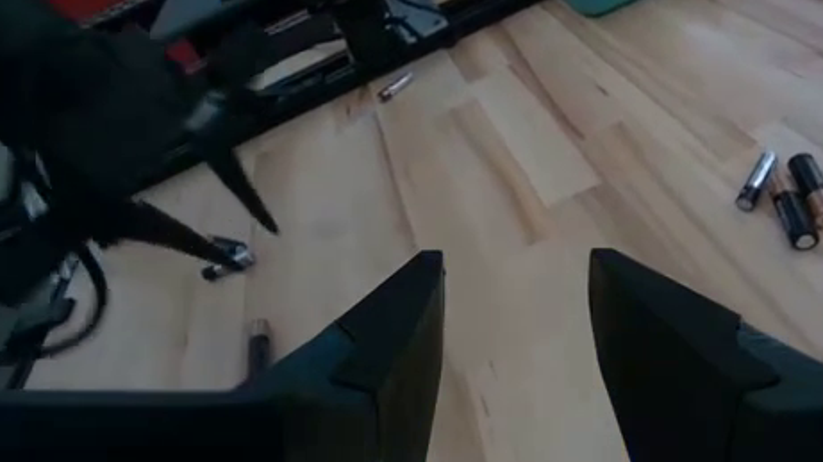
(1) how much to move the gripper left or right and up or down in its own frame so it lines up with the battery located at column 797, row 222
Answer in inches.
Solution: right 6.6 in and down 3.0 in
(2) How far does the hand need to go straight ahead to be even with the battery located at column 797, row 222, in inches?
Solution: 7.0 in
